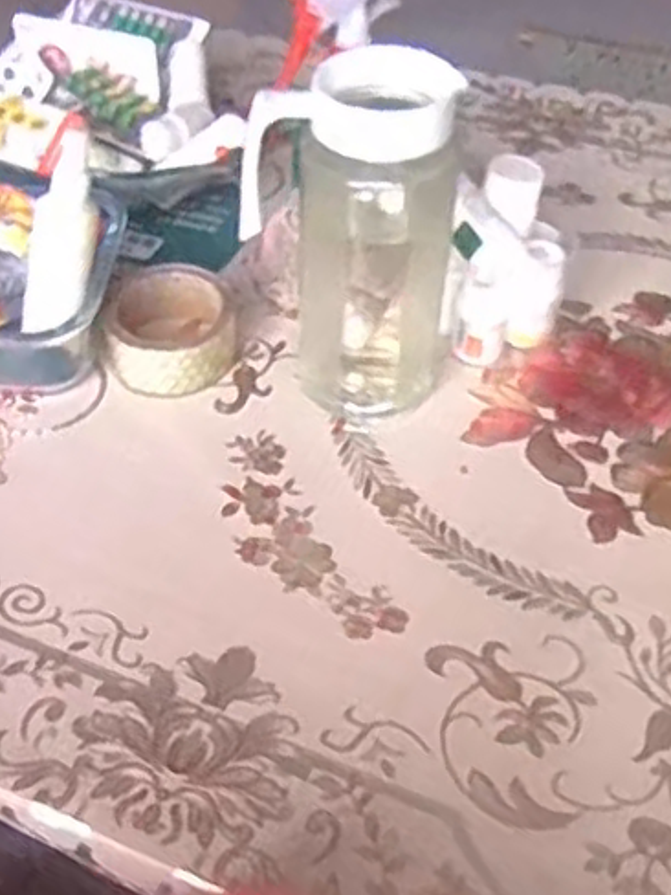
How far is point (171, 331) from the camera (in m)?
0.658
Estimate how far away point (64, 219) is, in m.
0.610
